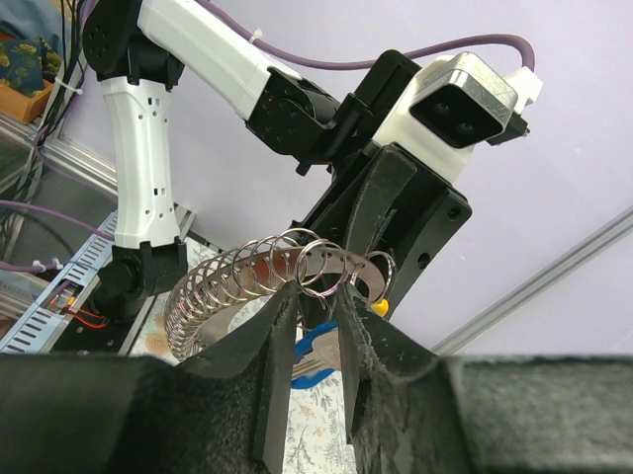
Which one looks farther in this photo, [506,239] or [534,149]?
[506,239]

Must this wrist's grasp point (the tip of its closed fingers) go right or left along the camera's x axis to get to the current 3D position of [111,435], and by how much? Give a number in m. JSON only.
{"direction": "left", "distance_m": 0.016}

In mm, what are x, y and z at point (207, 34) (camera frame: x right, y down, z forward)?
(-104, -192, 354)

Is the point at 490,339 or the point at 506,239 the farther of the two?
the point at 490,339

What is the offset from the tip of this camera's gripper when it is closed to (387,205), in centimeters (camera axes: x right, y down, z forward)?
(3.8, -3.8, 6.5)

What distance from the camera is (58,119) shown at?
2.223 ft

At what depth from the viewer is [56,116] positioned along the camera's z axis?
671mm

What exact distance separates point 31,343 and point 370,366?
1.727ft

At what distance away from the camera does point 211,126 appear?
71.2 cm

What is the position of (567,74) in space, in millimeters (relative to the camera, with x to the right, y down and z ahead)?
(424, -287, 656)

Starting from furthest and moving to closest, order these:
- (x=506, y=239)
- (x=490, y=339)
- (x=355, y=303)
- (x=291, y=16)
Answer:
(x=490, y=339)
(x=506, y=239)
(x=291, y=16)
(x=355, y=303)

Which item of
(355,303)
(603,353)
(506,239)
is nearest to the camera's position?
(355,303)

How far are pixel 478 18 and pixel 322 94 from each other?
413 mm

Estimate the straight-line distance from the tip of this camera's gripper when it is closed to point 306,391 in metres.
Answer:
0.582

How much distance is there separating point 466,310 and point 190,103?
0.787 metres

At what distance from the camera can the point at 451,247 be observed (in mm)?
862

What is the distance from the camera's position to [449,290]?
934 mm

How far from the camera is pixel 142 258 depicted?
45.3 cm

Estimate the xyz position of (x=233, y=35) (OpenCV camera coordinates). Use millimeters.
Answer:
(-79, -190, 352)

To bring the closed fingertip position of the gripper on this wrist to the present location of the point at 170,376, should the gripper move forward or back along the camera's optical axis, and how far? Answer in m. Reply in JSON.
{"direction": "back", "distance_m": 0.115}

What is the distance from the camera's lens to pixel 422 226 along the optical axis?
224 millimetres

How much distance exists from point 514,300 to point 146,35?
2.990 feet

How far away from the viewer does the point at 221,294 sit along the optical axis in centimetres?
16.0

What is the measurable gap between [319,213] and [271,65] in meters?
0.165

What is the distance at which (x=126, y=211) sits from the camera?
0.458 meters

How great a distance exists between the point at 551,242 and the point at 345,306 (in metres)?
0.893

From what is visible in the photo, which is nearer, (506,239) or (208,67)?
(208,67)
